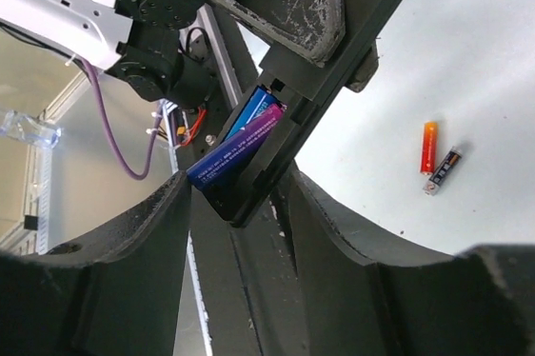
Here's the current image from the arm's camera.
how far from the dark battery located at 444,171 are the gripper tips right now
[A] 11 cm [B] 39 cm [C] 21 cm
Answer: [C]
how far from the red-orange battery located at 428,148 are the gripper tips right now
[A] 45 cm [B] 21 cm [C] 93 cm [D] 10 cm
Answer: [B]
